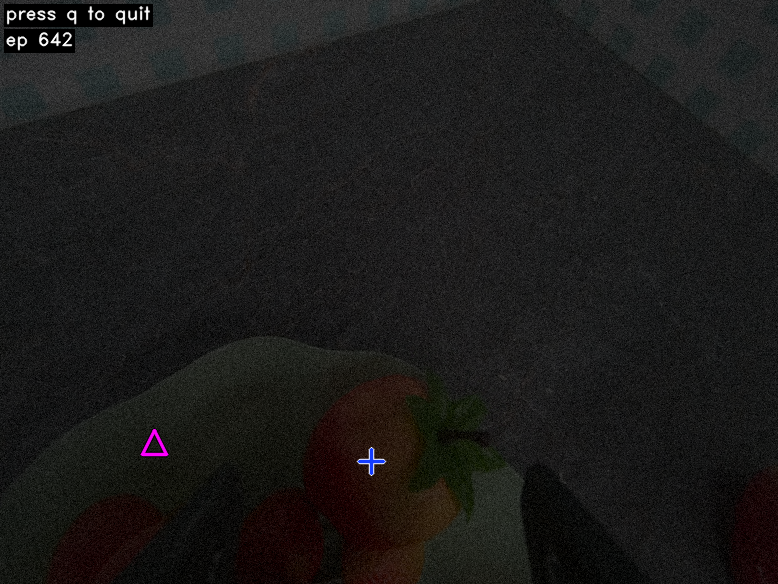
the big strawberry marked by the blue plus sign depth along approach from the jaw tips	2.9 cm
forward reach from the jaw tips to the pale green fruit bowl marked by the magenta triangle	5.5 cm
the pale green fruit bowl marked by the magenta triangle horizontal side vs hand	Left
